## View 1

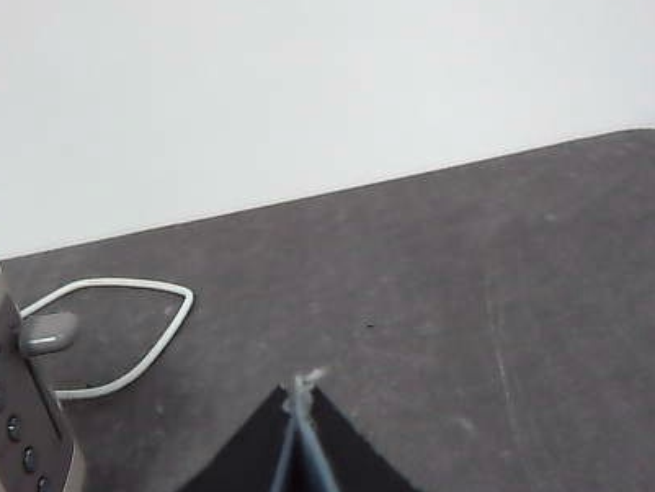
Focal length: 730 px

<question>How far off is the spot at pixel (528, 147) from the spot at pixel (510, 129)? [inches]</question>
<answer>1.2 inches</answer>
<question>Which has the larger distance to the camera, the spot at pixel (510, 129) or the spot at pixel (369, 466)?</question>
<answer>the spot at pixel (510, 129)</answer>
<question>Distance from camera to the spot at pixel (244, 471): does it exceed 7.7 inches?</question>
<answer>no</answer>
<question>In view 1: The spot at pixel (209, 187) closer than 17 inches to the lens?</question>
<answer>no</answer>
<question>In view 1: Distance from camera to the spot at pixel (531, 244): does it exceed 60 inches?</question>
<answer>no</answer>
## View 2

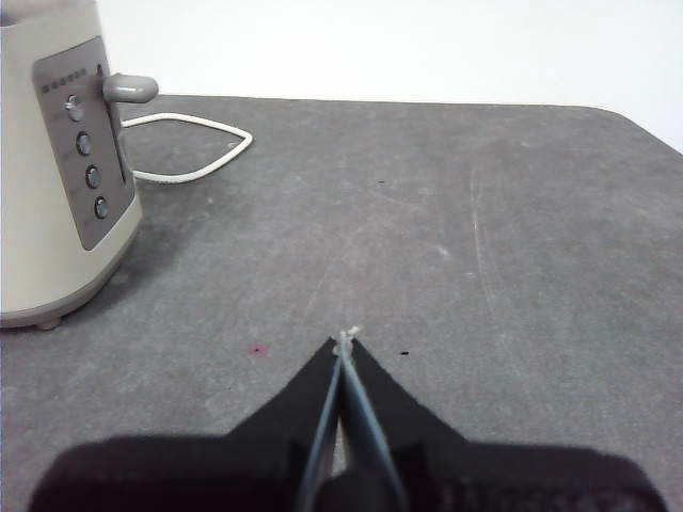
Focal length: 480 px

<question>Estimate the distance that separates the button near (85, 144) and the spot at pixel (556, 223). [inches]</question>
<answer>14.7 inches</answer>
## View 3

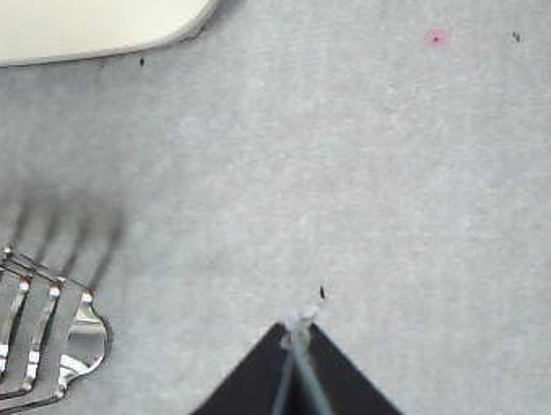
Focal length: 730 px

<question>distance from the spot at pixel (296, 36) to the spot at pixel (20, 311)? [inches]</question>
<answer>7.8 inches</answer>
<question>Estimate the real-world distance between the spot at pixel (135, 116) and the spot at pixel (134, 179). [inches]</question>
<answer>1.4 inches</answer>
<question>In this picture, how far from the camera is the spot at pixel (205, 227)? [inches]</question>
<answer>14.3 inches</answer>
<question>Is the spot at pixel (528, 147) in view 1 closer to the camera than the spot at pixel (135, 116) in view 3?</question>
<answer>no</answer>
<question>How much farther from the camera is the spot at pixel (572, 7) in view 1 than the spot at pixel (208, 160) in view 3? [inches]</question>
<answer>15.0 inches</answer>
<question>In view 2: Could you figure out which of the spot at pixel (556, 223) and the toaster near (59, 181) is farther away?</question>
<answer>the spot at pixel (556, 223)</answer>
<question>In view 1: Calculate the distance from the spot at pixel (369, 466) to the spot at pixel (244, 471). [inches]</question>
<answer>0.7 inches</answer>
